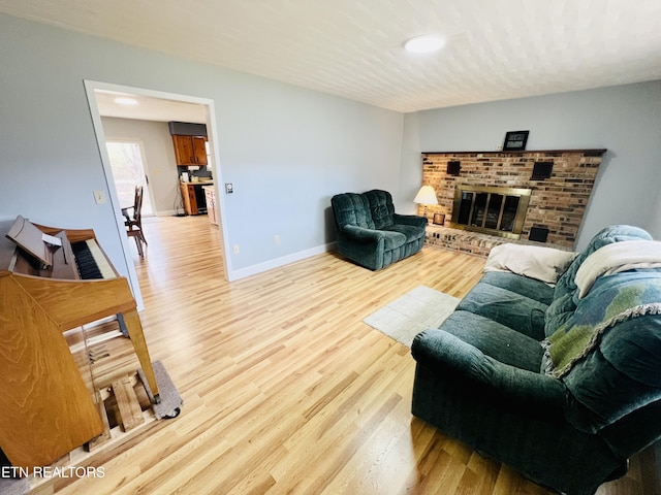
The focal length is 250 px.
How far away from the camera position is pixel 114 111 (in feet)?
16.7

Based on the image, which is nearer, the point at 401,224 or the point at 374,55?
the point at 374,55

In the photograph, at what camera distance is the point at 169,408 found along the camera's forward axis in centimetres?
152

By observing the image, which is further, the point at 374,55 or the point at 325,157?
the point at 325,157

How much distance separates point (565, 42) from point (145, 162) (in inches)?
314

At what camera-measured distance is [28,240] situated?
4.74ft

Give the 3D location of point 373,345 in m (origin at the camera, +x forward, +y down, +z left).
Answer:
(2.09, 0.81, -0.35)

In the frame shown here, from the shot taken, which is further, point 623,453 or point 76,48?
point 76,48

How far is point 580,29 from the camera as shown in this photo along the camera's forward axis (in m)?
1.82

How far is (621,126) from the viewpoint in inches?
122

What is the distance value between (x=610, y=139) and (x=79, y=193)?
18.9 ft

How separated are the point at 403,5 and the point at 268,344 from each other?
8.39 feet

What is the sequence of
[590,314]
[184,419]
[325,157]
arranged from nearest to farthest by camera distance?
1. [590,314]
2. [184,419]
3. [325,157]

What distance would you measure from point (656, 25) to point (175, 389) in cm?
409

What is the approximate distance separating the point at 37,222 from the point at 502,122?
18.3 ft

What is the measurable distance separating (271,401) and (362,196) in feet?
10.5

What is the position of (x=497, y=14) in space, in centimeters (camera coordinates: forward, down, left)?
(166, -153, -110)

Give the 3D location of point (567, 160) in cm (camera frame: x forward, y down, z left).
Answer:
(350, -121, -328)

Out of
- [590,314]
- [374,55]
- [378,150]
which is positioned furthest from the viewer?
[378,150]

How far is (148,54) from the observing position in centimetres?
219

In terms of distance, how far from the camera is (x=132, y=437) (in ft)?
4.52

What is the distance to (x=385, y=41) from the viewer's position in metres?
2.03

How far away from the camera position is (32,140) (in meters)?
1.84
